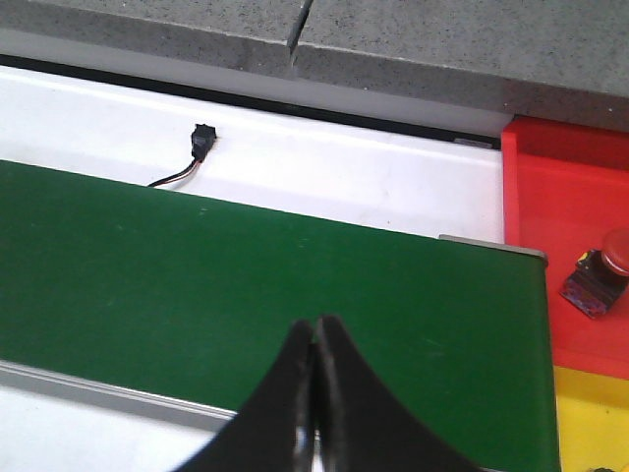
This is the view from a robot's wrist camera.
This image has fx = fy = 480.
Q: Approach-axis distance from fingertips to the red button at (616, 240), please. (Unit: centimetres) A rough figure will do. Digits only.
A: 23
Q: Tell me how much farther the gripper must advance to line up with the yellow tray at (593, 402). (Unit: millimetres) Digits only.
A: 193
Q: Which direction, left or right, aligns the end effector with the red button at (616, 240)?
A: right
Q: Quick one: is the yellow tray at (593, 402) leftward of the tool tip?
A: no
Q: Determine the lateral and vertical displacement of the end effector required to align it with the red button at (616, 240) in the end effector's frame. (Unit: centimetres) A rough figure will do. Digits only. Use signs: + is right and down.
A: 22, 6
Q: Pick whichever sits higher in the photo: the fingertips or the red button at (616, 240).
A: the red button at (616, 240)
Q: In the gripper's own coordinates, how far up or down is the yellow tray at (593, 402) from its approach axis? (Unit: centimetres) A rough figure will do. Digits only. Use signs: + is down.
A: 18
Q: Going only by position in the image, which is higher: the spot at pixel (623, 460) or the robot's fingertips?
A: the robot's fingertips
